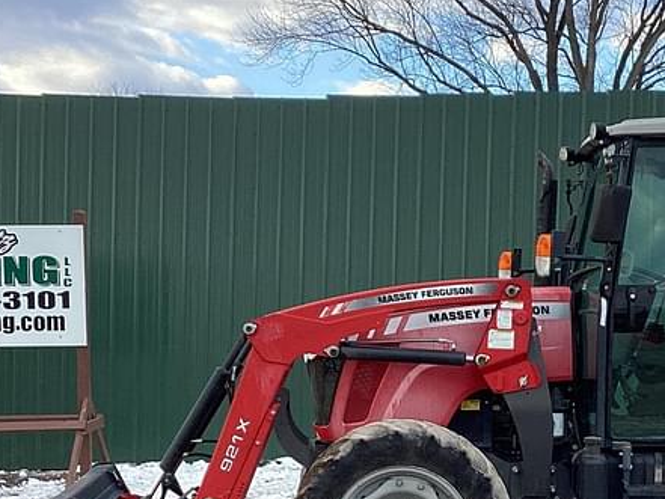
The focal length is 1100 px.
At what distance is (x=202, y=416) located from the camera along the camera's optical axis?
5152 mm

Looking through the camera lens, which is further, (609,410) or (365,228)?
(365,228)

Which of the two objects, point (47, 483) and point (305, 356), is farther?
point (47, 483)

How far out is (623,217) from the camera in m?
4.71

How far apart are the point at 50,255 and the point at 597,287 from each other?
5048 mm

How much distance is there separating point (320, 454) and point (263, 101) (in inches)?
197

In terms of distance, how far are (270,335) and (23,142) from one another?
551 centimetres

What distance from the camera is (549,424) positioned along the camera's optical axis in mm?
4840

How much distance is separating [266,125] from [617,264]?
519 centimetres

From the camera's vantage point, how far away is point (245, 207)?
9615 millimetres

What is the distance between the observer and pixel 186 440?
5.08 m

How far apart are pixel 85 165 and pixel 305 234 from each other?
194 cm

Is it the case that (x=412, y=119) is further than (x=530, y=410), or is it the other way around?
(x=412, y=119)

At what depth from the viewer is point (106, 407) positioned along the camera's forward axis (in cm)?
956

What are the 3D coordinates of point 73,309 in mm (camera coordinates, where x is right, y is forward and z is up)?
(-1955, 8714, -478)

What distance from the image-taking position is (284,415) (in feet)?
16.9

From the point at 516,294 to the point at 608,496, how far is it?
1.00 metres

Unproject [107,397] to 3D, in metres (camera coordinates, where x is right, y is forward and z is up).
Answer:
(-1.89, 9.58, -1.27)

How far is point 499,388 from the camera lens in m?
4.88

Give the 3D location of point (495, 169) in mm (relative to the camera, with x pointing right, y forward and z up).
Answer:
(1386, 9436, 675)

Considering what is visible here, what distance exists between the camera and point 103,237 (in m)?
9.71
